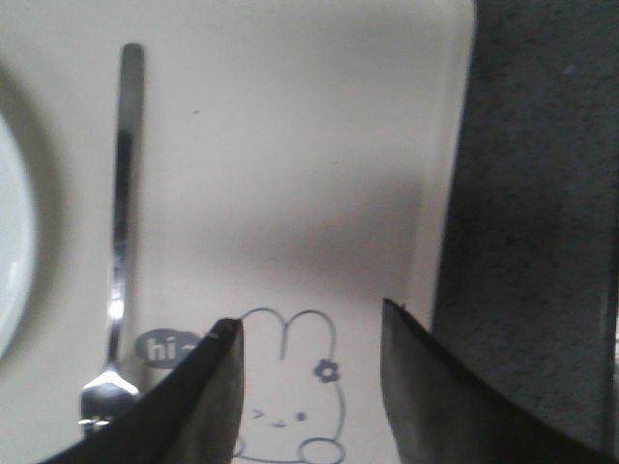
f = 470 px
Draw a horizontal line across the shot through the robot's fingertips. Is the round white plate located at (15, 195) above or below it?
The round white plate located at (15, 195) appears above the robot's fingertips in the shot.
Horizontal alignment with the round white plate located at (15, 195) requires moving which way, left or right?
The round white plate lies to the gripper's left.
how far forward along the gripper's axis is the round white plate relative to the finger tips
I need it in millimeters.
The forward distance from the fingertips along the gripper's pointing direction to the round white plate is 97 mm.
